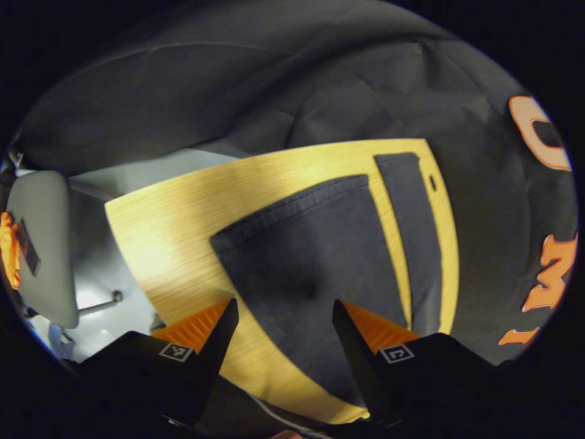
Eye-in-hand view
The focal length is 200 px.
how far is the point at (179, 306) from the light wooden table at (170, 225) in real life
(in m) 0.077 meters
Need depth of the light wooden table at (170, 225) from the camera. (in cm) 13.3 centimeters
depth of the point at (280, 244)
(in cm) 17.8 centimeters
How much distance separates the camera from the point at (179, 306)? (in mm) 127 millimeters
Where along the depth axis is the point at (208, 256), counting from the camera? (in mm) 146 millimeters
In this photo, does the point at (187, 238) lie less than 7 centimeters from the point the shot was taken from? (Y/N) N
